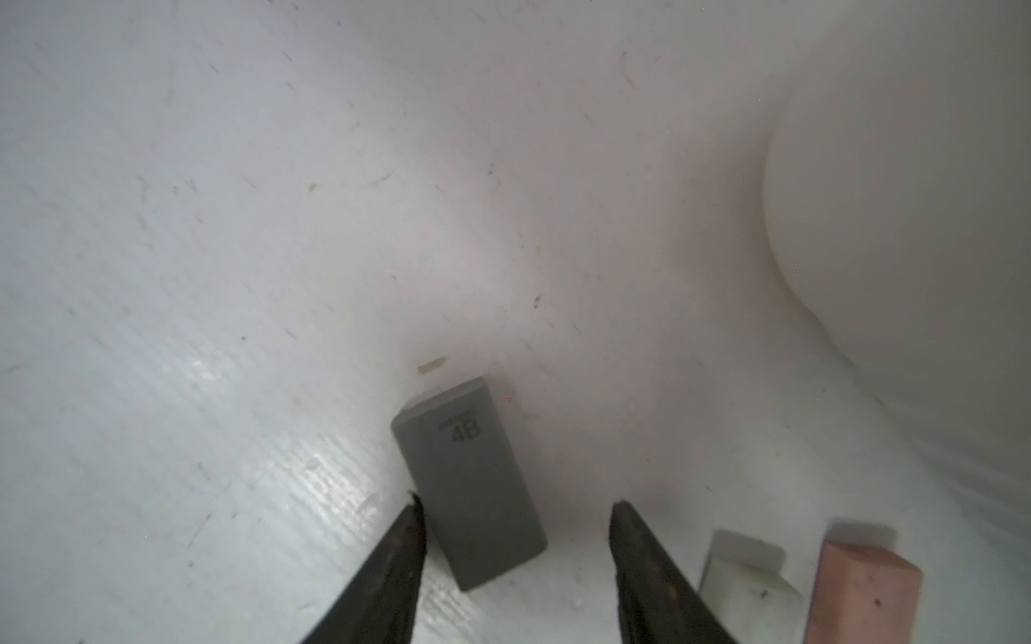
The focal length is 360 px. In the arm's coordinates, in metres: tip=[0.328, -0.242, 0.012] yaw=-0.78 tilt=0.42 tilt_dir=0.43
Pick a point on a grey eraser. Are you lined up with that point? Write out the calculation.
Grey eraser: at (481, 515)
Going straight down, the gripper lands at: (513, 519)
Gap right in the image ≈ -0.008 m
Gap up in the image ≈ 0.004 m
Image right, in the arm's axes = (cos(yaw), sin(yaw)) = (cos(-0.78), sin(-0.78)) = (0.711, -0.703)
Image up, in the arm's axes = (-sin(yaw), cos(yaw)) = (0.703, 0.711)
Move = gap right × image right + gap up × image up = -0.008 × (0.711, -0.703) + 0.004 × (0.703, 0.711) = (-0.003, 0.008) m
New position = tip + move = (0.328, -0.242) + (-0.003, 0.008) = (0.325, -0.234) m
Distance to move = √((-0.003)² + 0.008²) = 0.009 m
Lined up (within 0.02 m)? 0.009 < 0.02, so yes
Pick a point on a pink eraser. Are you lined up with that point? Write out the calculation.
Pink eraser: at (868, 582)
Going straight down, the gripper lands at: (513, 519)
Gap right in the image ≈ 0.102 m
Gap up in the image ≈ -0.022 m
Image right, in the arm's axes = (cos(yaw), sin(yaw)) = (cos(-0.78), sin(-0.78)) = (0.711, -0.703)
Image up, in the arm's axes = (-sin(yaw), cos(yaw)) = (0.703, 0.711)
Move = gap right × image right + gap up × image up = 0.102 × (0.711, -0.703) + (-0.022) × (0.703, 0.711) = (0.057, -0.087) m
New position = tip + move = (0.328, -0.242) + (0.057, -0.087) = (0.385, -0.329) m
Distance to move = √(0.057² + (-0.087)²) = 0.104 m
Lined up (within 0.02 m)? 0.104 ≥ 0.02, so no
